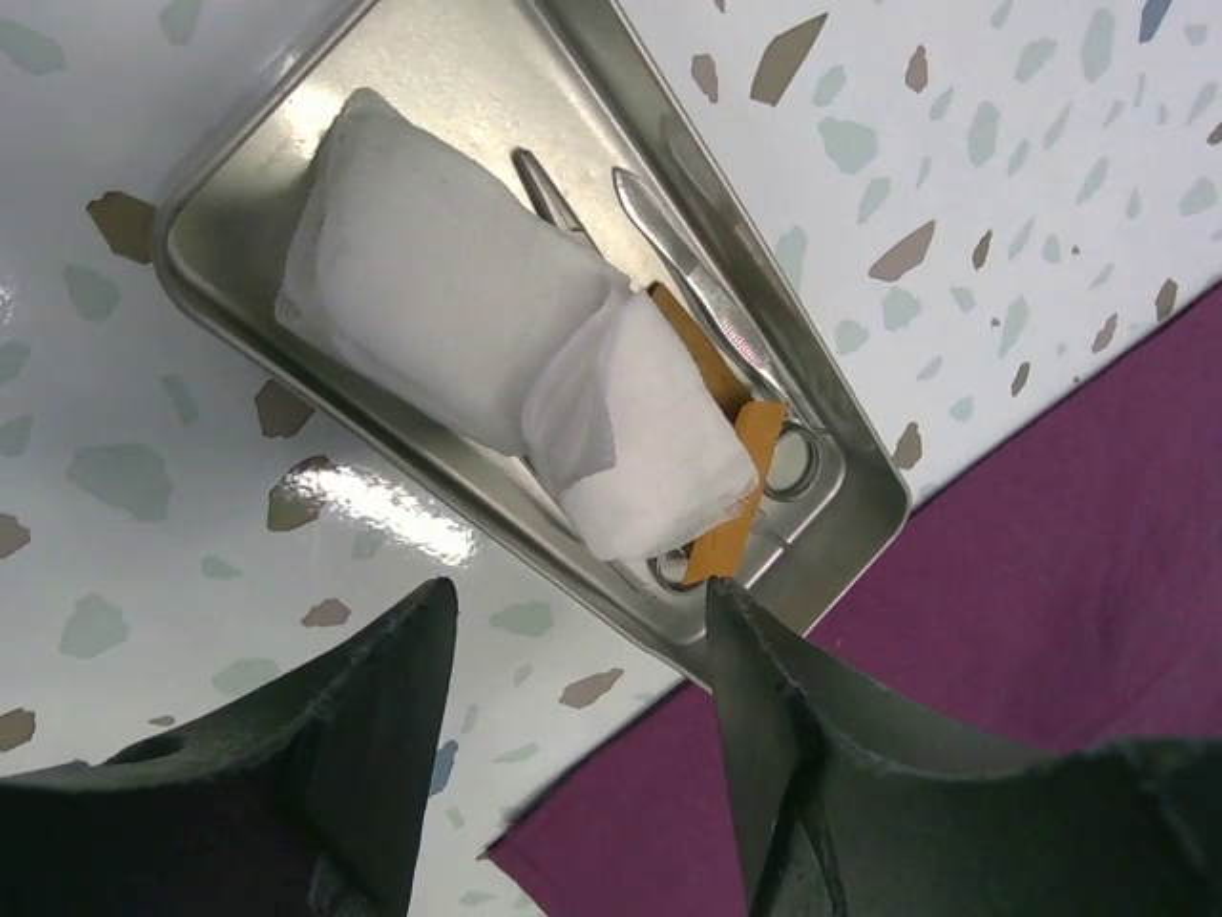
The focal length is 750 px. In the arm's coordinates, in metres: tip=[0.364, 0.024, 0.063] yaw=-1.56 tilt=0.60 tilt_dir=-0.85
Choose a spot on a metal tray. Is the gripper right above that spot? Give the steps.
Metal tray: pixel (554, 77)
Where the gripper would land: (495, 481)
Offset right in the picture ≈ 0.018 m
Offset up in the picture ≈ 0.092 m
Picture right, in the arm's axes = (cos(yaw), sin(yaw)) = (cos(-1.56), sin(-1.56)) = (0.011, -1.000)
Picture up, in the arm's axes = (-sin(yaw), cos(yaw)) = (1.000, 0.011)
Move = offset right · picture right + offset up · picture up = 0.018 · (0.011, -1.000) + 0.092 · (1.000, 0.011) = (0.092, -0.017) m
New position = tip + move = (0.364, 0.024) + (0.092, -0.017) = (0.456, 0.007) m
Length of the move = √(0.092² + (-0.017)²) = 0.094 m
Lined up (within 0.02 m)? 0.094 ≥ 0.02, so no
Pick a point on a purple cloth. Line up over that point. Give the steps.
Purple cloth: pixel (1045, 606)
Where the gripper would land: (495, 481)
Offset right in the picture ≈ 0.280 m
Offset up in the picture ≈ -0.138 m
Picture right, in the arm's axes = (cos(yaw), sin(yaw)) = (cos(-1.56), sin(-1.56)) = (0.011, -1.000)
Picture up, in the arm's axes = (-sin(yaw), cos(yaw)) = (1.000, 0.011)
Move = offset right · picture right + offset up · picture up = 0.280 · (0.011, -1.000) + (-0.138) · (1.000, 0.011) = (-0.135, -0.282) m
New position = tip + move = (0.364, 0.024) + (-0.135, -0.282) = (0.229, -0.258) m
Length of the move = √((-0.135)² + (-0.282)²) = 0.313 m
Already lined up (within 0.02 m)? 0.313 ≥ 0.02, so no
